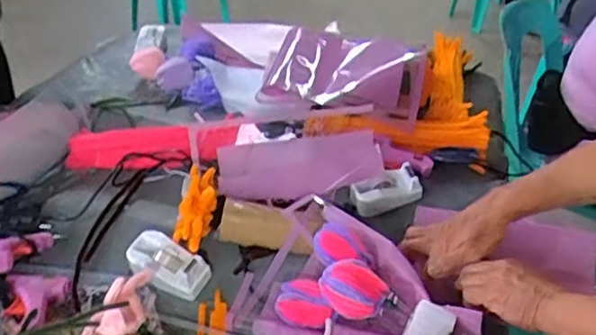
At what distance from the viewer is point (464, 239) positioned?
29.85 inches

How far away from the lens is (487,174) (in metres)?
0.98

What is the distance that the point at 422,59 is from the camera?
1.09 meters

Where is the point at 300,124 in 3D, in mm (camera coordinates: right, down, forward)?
(3, -65, 960)

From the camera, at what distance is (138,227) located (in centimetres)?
88.2

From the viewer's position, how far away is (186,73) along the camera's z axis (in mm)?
1196

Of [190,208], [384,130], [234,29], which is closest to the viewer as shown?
[190,208]

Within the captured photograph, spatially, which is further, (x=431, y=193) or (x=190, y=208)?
(x=431, y=193)

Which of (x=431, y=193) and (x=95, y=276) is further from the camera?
(x=431, y=193)

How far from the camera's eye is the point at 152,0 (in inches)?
109.58

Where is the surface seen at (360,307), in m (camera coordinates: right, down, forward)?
(0.069, 0.153, 0.696)

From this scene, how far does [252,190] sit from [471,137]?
0.36 metres

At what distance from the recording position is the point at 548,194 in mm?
782

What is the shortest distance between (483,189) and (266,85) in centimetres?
37.3

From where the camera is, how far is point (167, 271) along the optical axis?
0.78m

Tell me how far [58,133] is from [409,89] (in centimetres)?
57.8

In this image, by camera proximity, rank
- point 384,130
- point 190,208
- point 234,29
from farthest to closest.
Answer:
point 234,29 > point 384,130 > point 190,208

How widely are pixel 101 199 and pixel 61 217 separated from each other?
0.06 meters

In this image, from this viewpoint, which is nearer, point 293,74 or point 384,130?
point 384,130

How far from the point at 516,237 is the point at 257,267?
1.101 feet

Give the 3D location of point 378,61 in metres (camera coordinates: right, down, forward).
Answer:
(0.149, -0.196, 1.176)

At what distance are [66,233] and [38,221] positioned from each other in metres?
0.04

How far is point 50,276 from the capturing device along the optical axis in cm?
80.9
